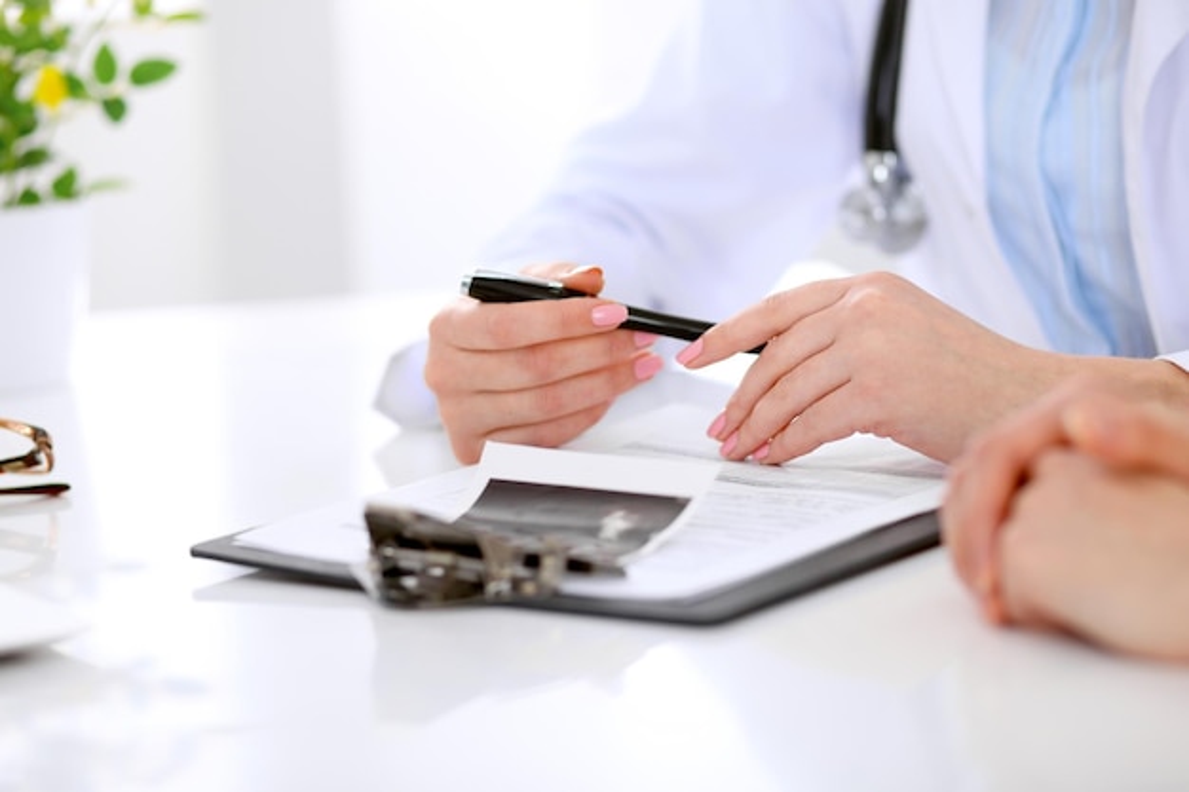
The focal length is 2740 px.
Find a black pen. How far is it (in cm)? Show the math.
Pixel: (557, 289)
Endpoints: (466, 278), (762, 346)
Apparent span = sqrt((762 - 466)^2 + (346 - 278)^2) = 304 px
Physical span: about 13.7 cm
Depth = focal length * physical span / apparent span = 2740 * 13.7 / 304 = 123.5 cm
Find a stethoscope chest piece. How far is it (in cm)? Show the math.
Pixel: (884, 206)
Endpoints: (876, 152), (891, 251)
Apparent span = sqrt((891 - 876)^2 + (251 - 152)^2) = 100 px
Physical span: about 5.6 cm
Depth = focal length * physical span / apparent span = 2740 * 5.6 / 100 = 153.4 cm
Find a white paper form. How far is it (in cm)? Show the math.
Pixel: (711, 530)
Endpoints: (244, 536), (939, 490)
Apparent span = sqrt((939 - 244)^2 + (536 - 490)^2) = 697 px
Physical span: about 27.3 cm
Depth = focal length * physical span / apparent span = 2740 * 27.3 / 697 = 107.3 cm
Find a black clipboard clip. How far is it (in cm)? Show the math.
Pixel: (466, 561)
Endpoints: (369, 555), (622, 570)
Apparent span = sqrt((622 - 369)^2 + (570 - 555)^2) = 253 px
Physical span: about 9.1 cm
Depth = focal length * physical span / apparent span = 2740 * 9.1 / 253 = 98.6 cm
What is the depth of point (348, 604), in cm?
100.9
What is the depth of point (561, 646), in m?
0.955
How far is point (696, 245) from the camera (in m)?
1.618
